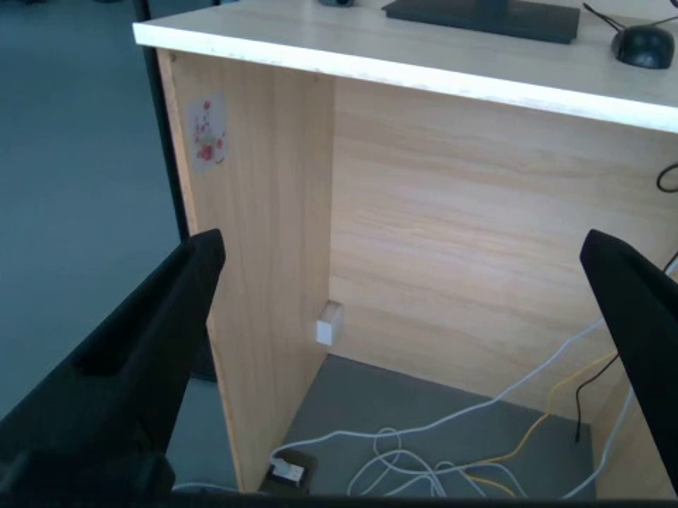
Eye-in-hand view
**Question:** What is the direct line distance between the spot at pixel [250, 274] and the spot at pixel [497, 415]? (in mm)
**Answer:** 755 mm

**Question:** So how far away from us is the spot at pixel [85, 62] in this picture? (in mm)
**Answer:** 2657 mm

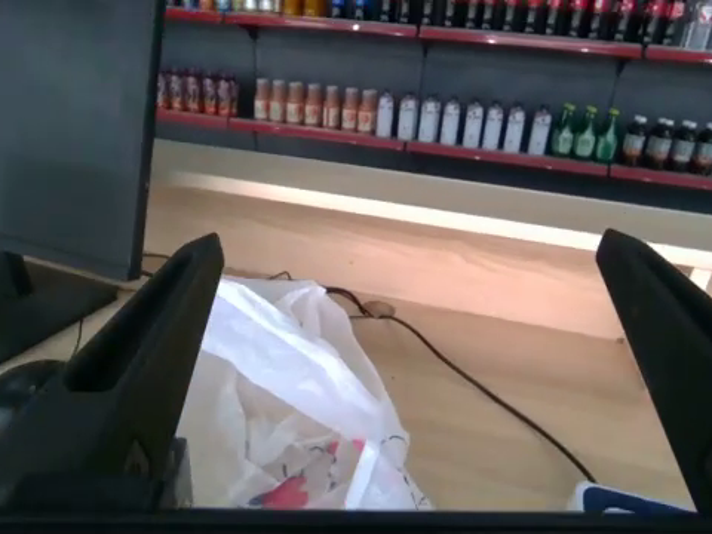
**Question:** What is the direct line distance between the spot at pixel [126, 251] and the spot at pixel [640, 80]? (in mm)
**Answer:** 1866 mm

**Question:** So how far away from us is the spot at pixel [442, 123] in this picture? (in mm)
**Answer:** 1809 mm

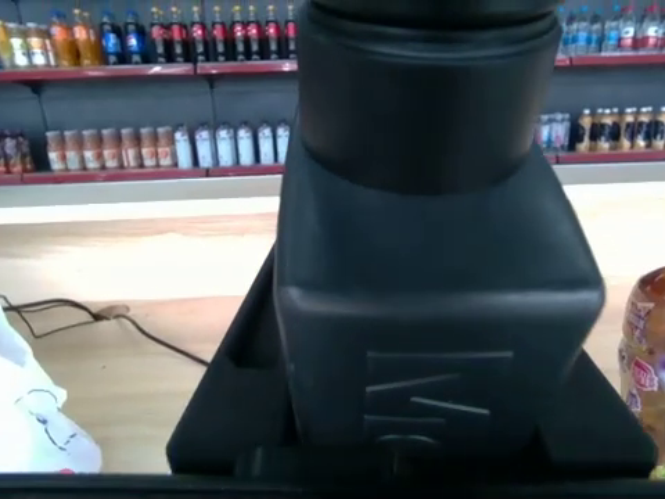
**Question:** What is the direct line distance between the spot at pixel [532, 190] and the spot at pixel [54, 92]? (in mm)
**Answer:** 2272 mm

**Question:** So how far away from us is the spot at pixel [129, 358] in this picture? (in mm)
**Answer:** 542 mm

